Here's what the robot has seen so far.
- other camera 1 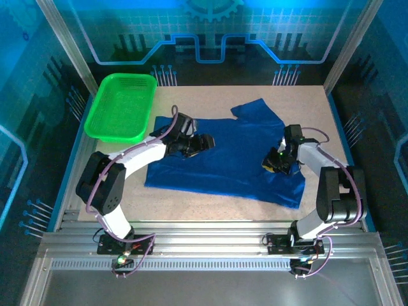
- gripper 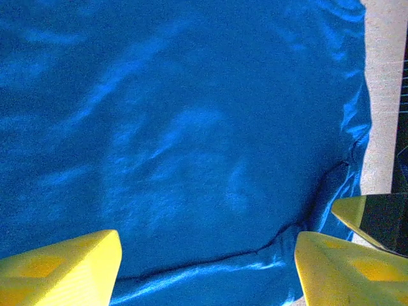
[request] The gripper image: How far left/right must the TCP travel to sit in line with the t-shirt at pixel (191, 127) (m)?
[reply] left: 0.014 m
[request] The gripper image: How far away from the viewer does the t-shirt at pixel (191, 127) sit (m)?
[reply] 0.200 m
